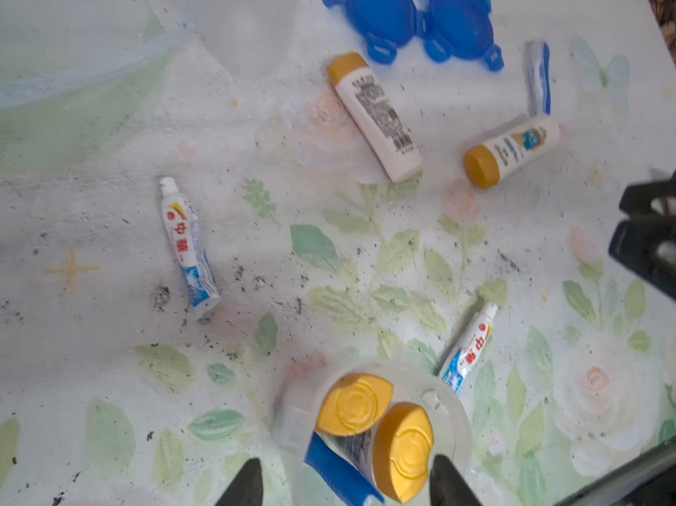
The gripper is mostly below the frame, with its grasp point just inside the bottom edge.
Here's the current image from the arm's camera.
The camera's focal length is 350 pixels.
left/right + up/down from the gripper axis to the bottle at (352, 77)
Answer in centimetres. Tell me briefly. It's 0.2cm to the right and 9.9cm up.
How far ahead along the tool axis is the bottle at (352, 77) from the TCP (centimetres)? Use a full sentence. The gripper's remaining advance to be level with the bottle at (352, 77) is 30.2cm.
